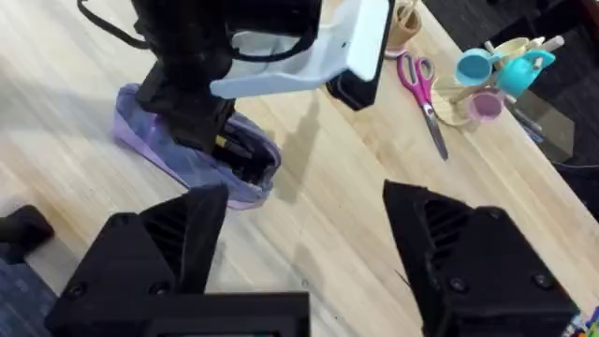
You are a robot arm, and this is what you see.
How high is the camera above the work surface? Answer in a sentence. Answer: It's 48.9cm up.
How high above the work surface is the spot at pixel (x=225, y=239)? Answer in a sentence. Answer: It's 0.0cm up.
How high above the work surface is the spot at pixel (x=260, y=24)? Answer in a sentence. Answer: It's 28.6cm up.
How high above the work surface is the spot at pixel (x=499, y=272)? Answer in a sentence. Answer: It's 41.8cm up.
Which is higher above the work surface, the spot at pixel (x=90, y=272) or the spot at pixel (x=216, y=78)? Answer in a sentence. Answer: It's the spot at pixel (x=90, y=272).
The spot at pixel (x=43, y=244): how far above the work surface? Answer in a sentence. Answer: Its height is 0.0cm.
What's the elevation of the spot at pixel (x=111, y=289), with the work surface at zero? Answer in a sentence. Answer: It's 38.9cm up.
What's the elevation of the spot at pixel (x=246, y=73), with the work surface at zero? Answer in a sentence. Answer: It's 25.9cm up.
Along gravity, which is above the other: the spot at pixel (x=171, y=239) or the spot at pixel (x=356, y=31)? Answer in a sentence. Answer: The spot at pixel (x=171, y=239) is higher.
